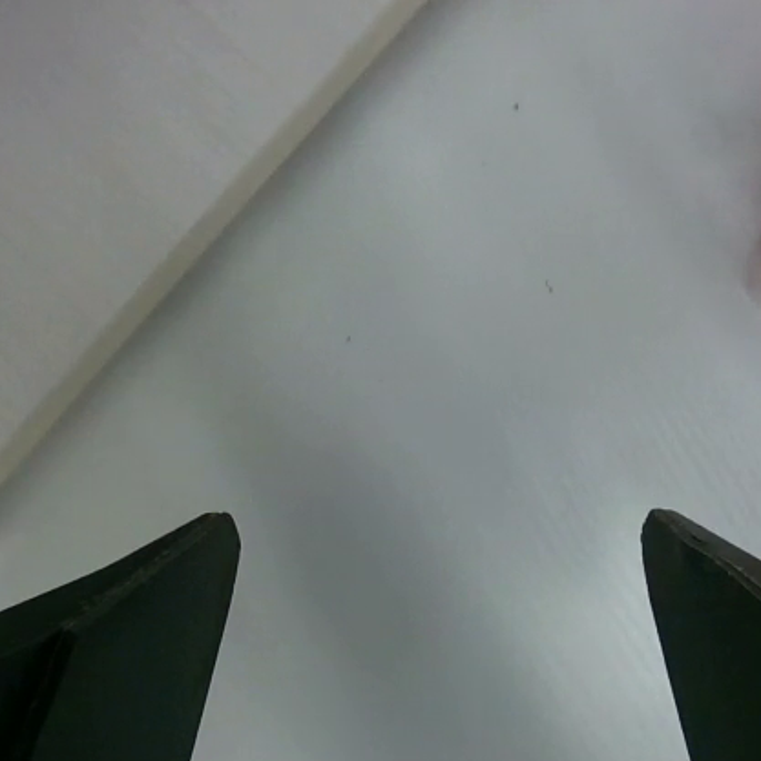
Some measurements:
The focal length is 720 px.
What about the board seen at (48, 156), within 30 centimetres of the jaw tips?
Yes

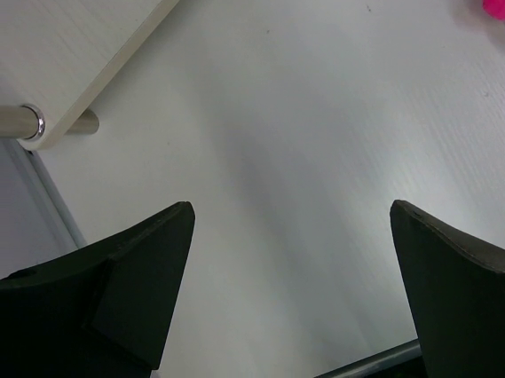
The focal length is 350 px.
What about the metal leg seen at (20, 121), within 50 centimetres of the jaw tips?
Yes

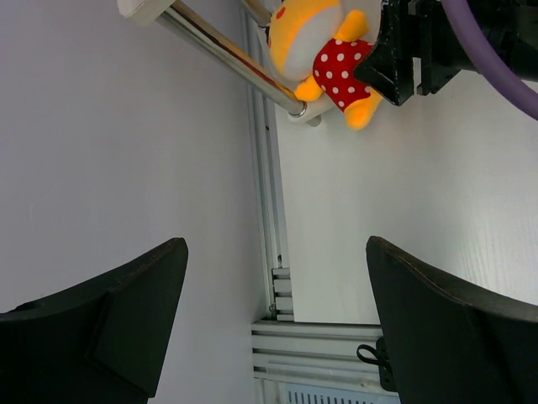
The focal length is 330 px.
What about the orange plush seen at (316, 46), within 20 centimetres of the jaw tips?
No

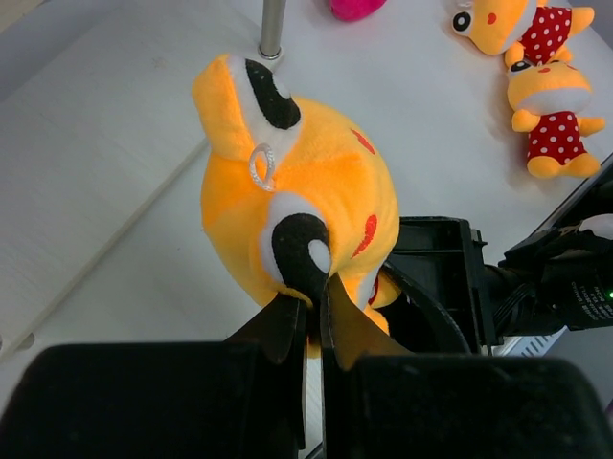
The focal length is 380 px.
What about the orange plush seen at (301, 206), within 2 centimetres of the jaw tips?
No

